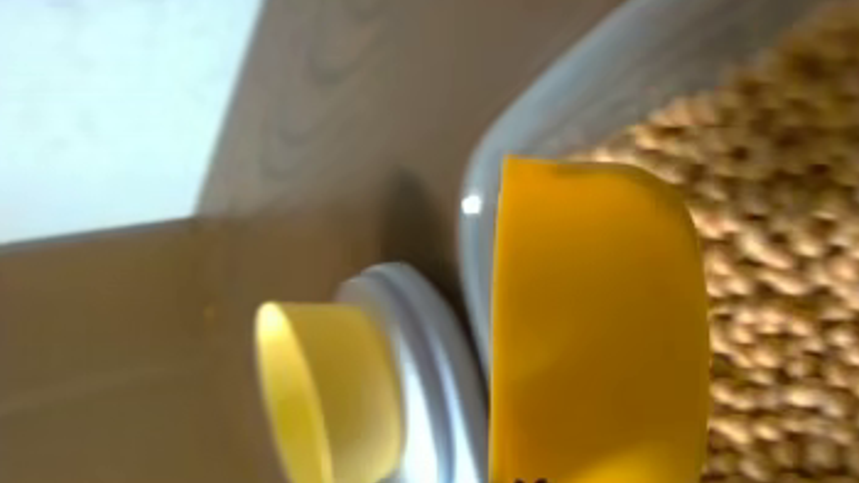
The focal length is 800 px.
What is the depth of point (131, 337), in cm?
114.1
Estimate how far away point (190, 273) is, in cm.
119.1
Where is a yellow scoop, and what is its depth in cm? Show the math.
Location: (602, 295)
Edges: (493, 352), (707, 355)
Span in the image = √((707 - 493)² + (355 - 352)²) = 214 px
True span ≈ 3.0 cm
Depth = focal length × true span / span in the image = 800 × 3.0 / 214 = 11.2 cm
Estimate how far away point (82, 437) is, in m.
1.092
